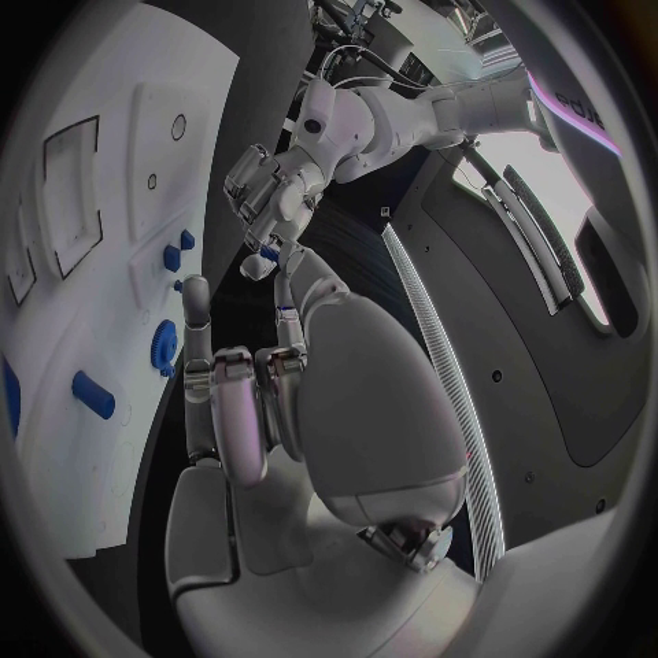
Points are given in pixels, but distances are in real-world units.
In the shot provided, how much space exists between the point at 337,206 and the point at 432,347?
197.5cm

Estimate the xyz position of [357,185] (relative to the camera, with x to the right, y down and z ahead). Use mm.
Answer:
(468, -1622, 2284)

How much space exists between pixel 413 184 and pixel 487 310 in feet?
6.370

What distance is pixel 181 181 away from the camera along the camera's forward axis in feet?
0.474

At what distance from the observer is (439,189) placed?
170.0 centimetres

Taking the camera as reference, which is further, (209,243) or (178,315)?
(209,243)

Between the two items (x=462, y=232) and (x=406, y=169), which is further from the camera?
(x=406, y=169)

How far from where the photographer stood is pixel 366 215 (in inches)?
99.96

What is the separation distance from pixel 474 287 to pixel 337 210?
185.5 cm

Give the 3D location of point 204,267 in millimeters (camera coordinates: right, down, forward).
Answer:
(-246, -100, 324)

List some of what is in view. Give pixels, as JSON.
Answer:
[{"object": "board", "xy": [69, 273]}]

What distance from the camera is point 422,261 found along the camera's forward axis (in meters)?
1.844

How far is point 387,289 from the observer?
5.740ft

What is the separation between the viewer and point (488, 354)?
3.291 ft

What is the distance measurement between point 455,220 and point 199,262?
2.094 meters

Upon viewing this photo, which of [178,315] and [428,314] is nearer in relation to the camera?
[178,315]

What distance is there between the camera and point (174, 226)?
0.166m

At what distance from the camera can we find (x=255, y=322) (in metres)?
0.839
